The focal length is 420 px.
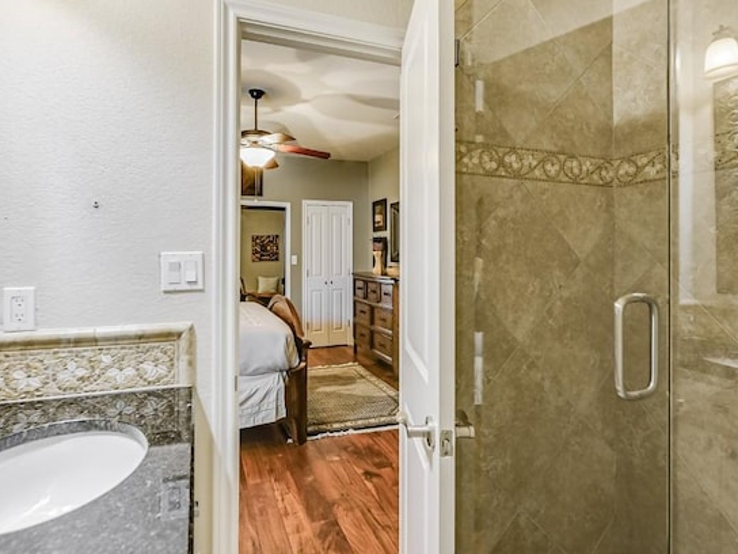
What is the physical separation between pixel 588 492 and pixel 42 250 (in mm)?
2005

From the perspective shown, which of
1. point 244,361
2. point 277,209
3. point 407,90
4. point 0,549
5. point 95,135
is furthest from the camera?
point 277,209

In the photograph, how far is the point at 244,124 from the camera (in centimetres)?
454

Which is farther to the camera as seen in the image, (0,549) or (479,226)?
(479,226)

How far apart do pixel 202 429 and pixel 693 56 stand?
1981 millimetres

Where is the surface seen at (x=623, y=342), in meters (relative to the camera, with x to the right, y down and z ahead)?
(0.94, 0.24, 1.61)

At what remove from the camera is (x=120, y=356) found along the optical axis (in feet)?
3.89

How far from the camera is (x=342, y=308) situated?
20.5 ft

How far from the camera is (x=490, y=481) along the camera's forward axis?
1.50 metres

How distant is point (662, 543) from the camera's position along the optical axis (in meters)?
1.59

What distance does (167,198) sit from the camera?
122cm

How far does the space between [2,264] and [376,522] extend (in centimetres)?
190

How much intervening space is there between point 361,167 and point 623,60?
4.84m

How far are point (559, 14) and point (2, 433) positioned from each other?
208 cm

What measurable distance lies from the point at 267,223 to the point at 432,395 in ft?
20.0

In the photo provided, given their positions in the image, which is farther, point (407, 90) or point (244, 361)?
point (244, 361)

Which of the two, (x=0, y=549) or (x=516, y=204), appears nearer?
(x=0, y=549)

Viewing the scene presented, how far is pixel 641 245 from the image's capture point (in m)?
1.56

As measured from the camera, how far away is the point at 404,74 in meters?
1.41

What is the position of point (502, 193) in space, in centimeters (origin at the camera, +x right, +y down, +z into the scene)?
(46, -29, 144)

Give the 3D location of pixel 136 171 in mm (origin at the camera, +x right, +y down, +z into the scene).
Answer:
(-689, -311, 1189)

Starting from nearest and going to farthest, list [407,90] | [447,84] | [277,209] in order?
[447,84] → [407,90] → [277,209]

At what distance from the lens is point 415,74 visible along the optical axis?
1.20 m
